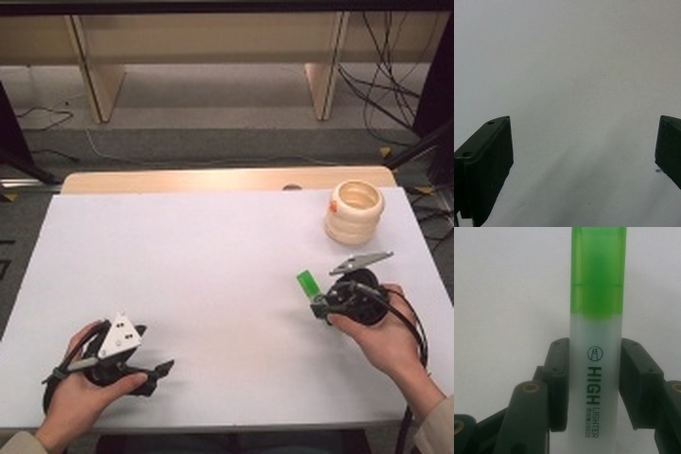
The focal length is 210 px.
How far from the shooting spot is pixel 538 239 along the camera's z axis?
20.2 centimetres

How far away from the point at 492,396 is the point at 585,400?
0.308 feet

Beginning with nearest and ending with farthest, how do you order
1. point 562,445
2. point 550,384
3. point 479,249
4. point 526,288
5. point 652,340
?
point 550,384
point 562,445
point 652,340
point 526,288
point 479,249

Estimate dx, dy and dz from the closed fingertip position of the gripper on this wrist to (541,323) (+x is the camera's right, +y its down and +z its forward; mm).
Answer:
(-34, -22, 59)

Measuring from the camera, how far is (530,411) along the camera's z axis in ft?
0.20

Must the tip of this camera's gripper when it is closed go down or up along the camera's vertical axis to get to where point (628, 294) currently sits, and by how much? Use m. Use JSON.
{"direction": "up", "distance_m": 0.047}

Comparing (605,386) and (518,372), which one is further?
(518,372)

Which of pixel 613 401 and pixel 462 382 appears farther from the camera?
pixel 462 382

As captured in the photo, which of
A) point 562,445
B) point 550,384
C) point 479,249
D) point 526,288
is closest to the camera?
point 550,384

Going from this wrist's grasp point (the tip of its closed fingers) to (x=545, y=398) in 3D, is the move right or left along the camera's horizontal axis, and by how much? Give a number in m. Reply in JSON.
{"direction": "left", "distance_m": 0.020}

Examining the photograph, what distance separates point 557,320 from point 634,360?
3.93 inches

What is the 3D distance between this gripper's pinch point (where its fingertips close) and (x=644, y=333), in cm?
6.8

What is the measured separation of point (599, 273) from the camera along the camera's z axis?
3.18 inches

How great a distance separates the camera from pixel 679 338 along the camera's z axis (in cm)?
15.4

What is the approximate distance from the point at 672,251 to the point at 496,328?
16.8 cm

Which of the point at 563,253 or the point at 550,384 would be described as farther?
the point at 563,253

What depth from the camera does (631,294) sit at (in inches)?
6.71

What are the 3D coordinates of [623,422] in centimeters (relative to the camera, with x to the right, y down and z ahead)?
(3.9, 5.6, 13.9)

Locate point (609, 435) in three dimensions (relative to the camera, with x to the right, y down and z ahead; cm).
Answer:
(1.9, 4.3, 9.2)

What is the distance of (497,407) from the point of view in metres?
0.15

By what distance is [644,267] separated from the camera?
17.8 centimetres

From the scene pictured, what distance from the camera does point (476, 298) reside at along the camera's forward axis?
0.19m

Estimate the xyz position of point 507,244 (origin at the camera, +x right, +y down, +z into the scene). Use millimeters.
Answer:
(-59, -95, 205)

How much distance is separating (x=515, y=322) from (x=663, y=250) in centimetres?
14.7

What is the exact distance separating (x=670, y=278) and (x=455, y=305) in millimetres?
190

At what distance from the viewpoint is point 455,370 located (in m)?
0.17

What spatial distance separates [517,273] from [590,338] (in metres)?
0.13
